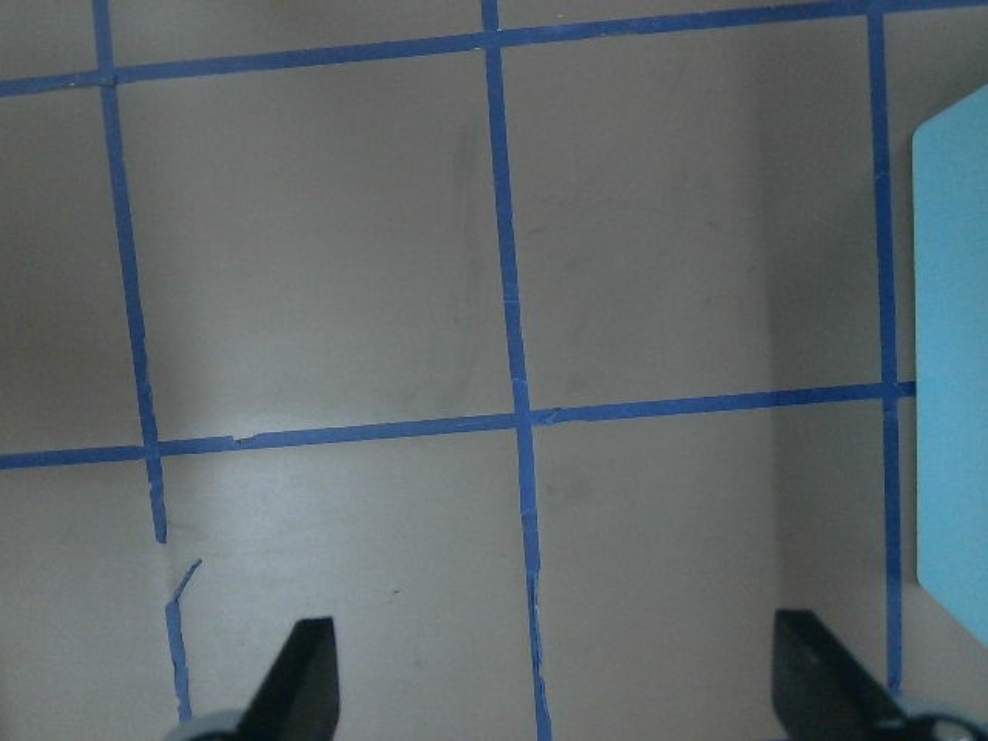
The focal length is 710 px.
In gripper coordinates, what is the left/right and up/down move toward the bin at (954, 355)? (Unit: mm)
254 millimeters to the right, 43 millimeters up
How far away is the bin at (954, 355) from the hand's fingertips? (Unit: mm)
~365 millimeters
